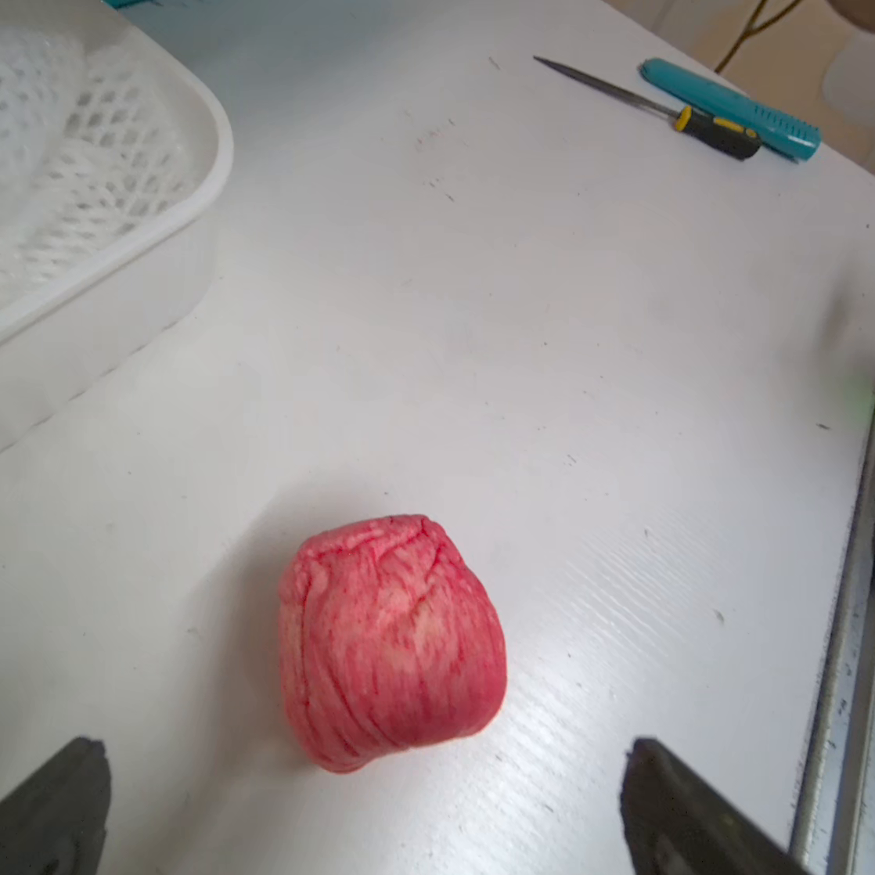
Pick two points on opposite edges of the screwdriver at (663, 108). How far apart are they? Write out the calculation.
Real span ≈ 14.3 cm
Edges: (574, 68), (757, 150)
Span in the image = √((757 - 574)² + (150 - 68)²) = 201 px
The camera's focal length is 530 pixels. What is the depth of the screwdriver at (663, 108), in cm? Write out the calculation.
Distance from the camera = focal length · real span / span in the image = 530 · 14.3 / 201 = 37.7 cm
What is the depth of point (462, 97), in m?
0.347
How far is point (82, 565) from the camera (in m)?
0.186
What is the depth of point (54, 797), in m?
0.079
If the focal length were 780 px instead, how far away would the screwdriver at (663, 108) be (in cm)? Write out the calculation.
Distance from the camera = focal length · real span / span in the image = 780 · 14.3 / 201 = 55.5 cm
